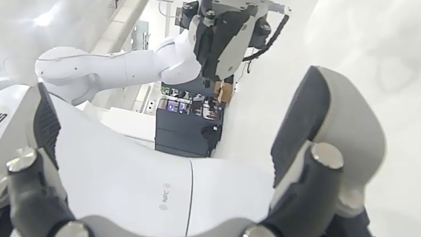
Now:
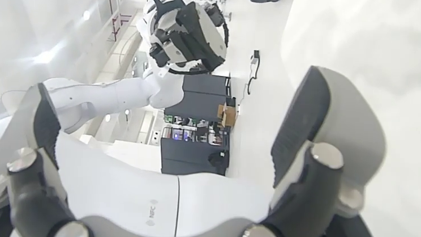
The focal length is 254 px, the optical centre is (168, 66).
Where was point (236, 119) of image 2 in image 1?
[232, 96]
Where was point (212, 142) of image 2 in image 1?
[206, 116]
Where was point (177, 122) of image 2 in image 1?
[173, 94]
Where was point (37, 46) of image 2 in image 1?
[36, 8]
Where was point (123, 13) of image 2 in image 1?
out of view
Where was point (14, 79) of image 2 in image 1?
[12, 40]
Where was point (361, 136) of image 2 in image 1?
on the gripper
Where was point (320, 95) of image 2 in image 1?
on the gripper
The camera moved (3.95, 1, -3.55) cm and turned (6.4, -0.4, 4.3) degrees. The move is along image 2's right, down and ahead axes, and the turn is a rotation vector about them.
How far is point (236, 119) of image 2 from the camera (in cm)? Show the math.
Same point in image 1: (232, 96)
Lens distortion: small
Corrected for the turn = (232, 96) rotated by (-6.4, 0.4, -4.3) degrees = (238, 120)
Shift in x = 238 - 236 = 2 px, too small to triangulate
Depth ≈ 441.9 cm
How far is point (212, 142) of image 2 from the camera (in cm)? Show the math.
Same point in image 1: (206, 116)
Lens distortion: small
Corrected for the turn = (206, 116) rotated by (-6.4, 0.4, -4.3) degrees = (214, 143)
Shift in x = 214 - 212 = 2 px, too small to triangulate
Depth ≈ 468.5 cm
